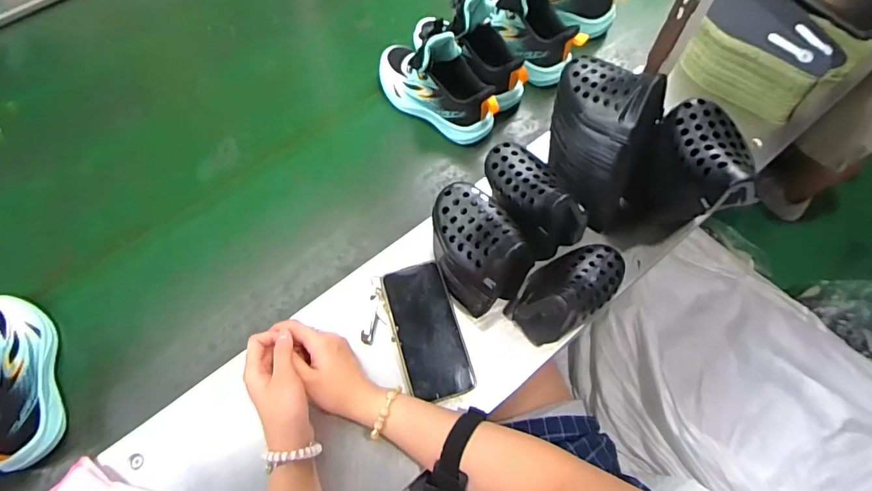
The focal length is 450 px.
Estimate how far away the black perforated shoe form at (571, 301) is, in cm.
52.3
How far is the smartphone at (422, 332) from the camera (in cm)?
52.9
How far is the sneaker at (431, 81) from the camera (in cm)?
65.9
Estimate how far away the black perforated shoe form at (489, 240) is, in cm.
51.3
